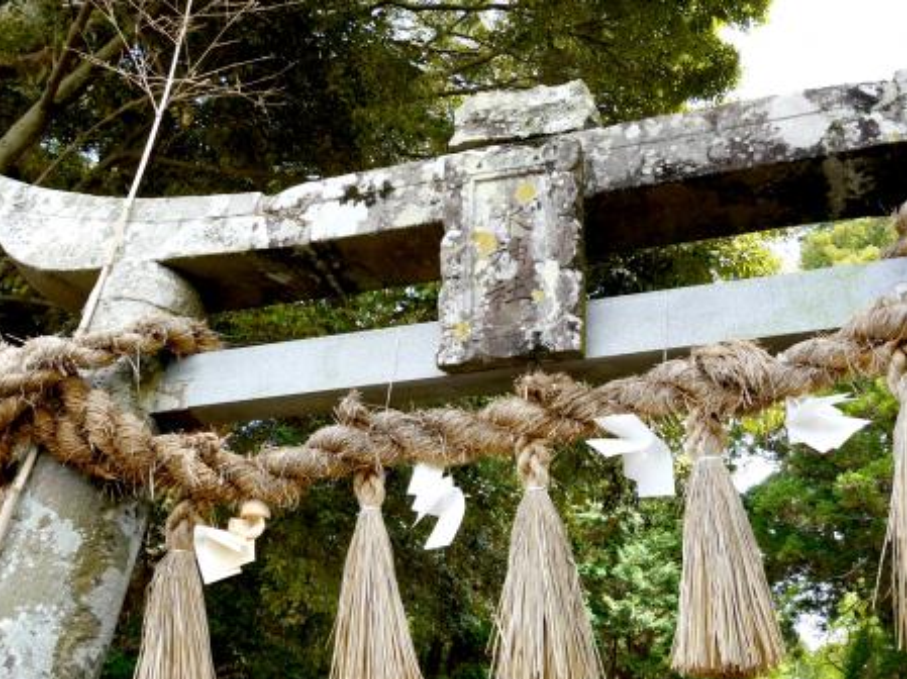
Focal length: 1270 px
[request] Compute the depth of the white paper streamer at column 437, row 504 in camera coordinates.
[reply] 3.542 m.
